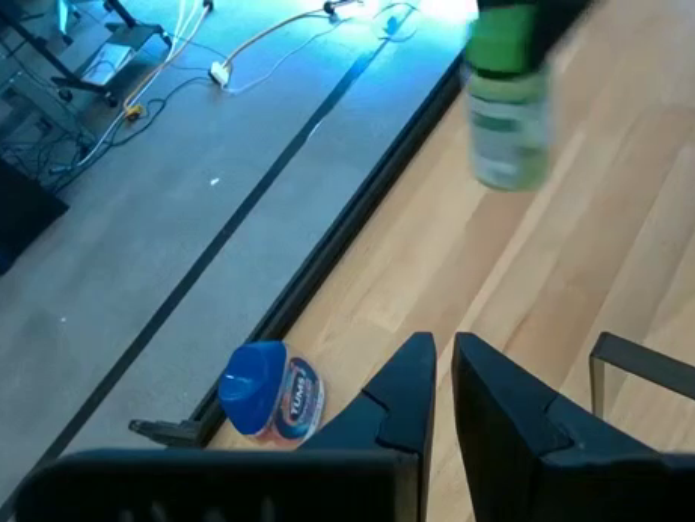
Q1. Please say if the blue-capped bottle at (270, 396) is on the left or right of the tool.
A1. left

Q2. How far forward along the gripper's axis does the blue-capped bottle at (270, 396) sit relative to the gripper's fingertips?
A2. approximately 20 cm

